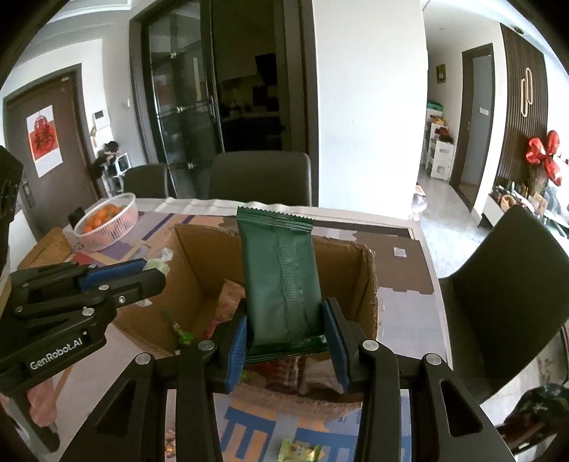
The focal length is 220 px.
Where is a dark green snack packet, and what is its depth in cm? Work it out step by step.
Location: (283, 295)
Edge pixels: (244, 285), (318, 280)
Apparent span = √((318 − 244)² + (285 − 280)²) = 74 px
True span ≈ 3.9 cm
Distance = focal length × true span / apparent span = 220 × 3.9 / 74 = 11.6 cm
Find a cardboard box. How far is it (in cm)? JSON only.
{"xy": [206, 258], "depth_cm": 26.7}
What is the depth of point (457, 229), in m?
1.66
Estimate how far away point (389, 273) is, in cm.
36.5
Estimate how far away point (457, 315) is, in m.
0.48
